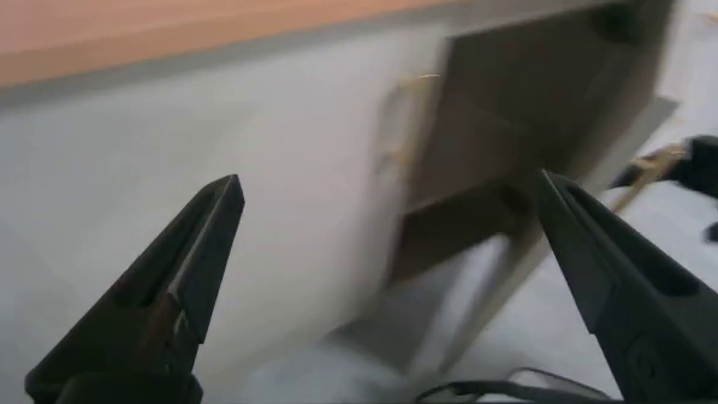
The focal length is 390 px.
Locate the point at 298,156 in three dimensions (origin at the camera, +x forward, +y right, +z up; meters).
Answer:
(0.326, -0.050, 0.038)

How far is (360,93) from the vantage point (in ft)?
1.005

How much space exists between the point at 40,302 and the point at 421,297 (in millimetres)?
779

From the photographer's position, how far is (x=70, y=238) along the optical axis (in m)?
0.254

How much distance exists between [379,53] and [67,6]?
18.7 cm

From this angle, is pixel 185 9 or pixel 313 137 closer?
pixel 185 9

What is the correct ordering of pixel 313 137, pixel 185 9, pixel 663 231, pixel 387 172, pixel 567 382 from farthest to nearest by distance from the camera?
pixel 663 231 > pixel 567 382 > pixel 387 172 > pixel 313 137 > pixel 185 9

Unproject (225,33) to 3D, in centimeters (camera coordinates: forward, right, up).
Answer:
(21.7, -7.4, 9.4)

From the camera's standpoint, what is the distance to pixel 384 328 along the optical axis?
0.892m

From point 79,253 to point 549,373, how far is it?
3.097 ft

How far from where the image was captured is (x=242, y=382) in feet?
2.611

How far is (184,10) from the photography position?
0.218 meters

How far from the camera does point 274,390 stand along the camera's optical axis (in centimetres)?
79.3

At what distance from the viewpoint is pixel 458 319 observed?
92.5 cm

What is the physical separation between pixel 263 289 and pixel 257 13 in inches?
14.08

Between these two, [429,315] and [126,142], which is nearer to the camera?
[126,142]

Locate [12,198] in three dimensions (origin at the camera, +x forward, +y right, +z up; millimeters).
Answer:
(216, -192, 2)

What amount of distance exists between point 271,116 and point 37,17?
0.431 ft

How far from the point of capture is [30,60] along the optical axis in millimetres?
176

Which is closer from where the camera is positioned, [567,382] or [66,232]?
[66,232]

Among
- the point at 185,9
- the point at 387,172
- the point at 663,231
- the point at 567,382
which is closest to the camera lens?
the point at 185,9

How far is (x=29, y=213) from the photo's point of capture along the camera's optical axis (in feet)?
0.743

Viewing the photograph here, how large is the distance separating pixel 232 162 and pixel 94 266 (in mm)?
125
